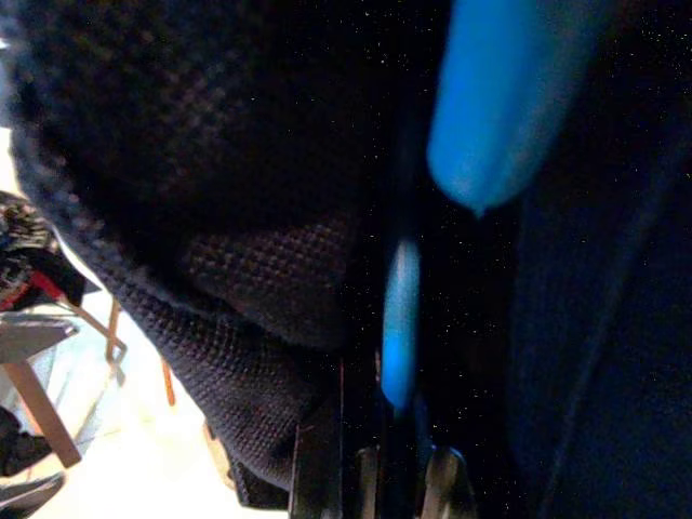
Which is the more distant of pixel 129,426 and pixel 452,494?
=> pixel 129,426
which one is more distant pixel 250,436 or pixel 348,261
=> pixel 250,436
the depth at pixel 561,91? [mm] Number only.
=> 50
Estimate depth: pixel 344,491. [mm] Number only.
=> 64
